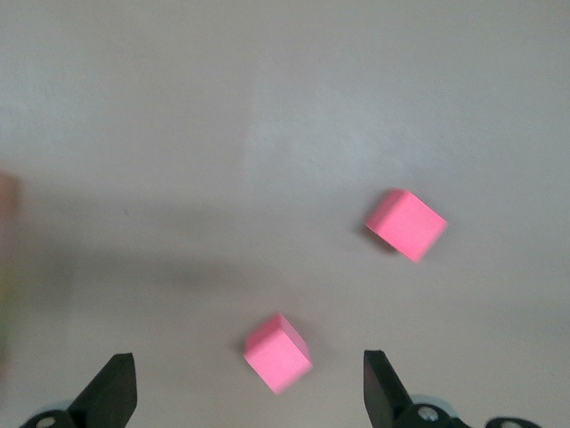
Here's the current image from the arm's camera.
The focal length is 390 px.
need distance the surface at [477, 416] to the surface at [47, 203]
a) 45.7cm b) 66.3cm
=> b) 66.3cm
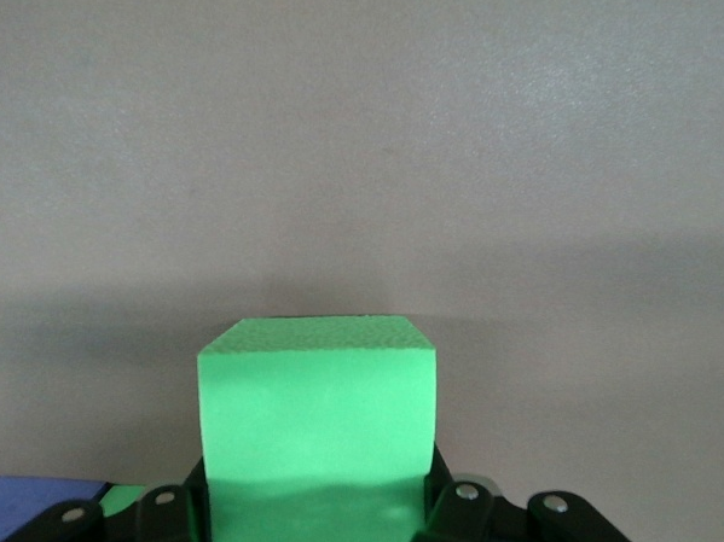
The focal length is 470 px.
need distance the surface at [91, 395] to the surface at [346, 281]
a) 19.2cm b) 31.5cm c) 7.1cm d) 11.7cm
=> d) 11.7cm
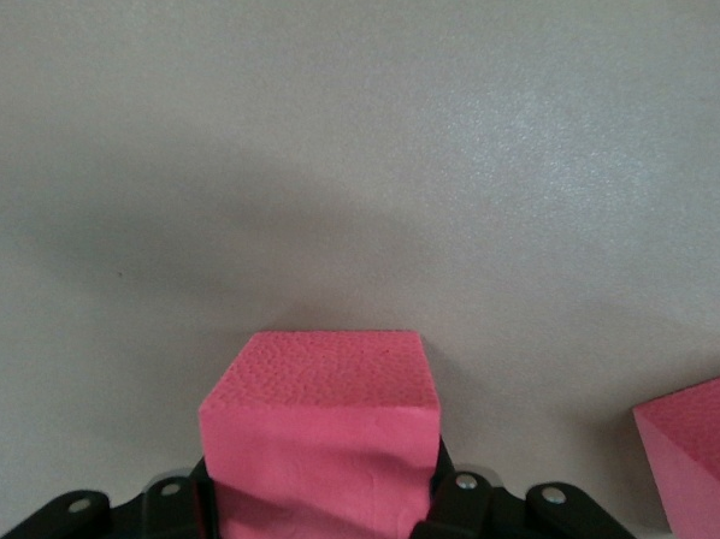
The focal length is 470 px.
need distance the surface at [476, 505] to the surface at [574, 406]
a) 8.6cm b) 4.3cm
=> a) 8.6cm
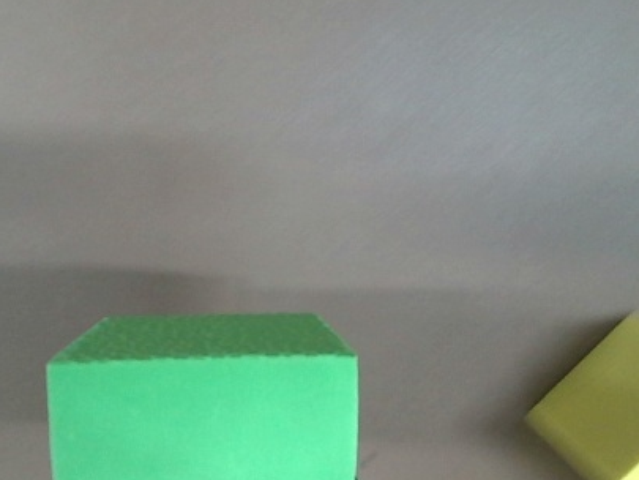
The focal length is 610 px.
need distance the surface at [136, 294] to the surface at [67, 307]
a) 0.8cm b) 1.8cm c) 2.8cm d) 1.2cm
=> c) 2.8cm
